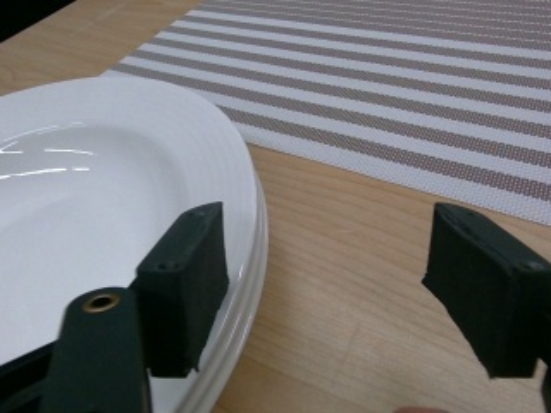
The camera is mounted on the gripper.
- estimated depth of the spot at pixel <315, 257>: 17.4 cm
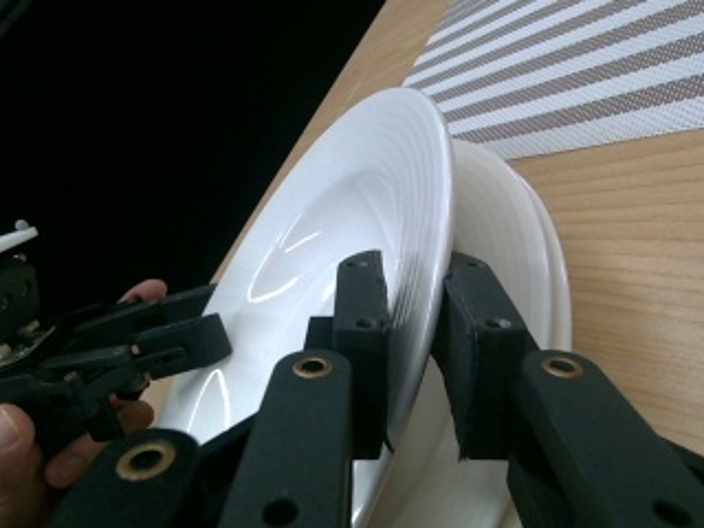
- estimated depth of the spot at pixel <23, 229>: 25.9 cm
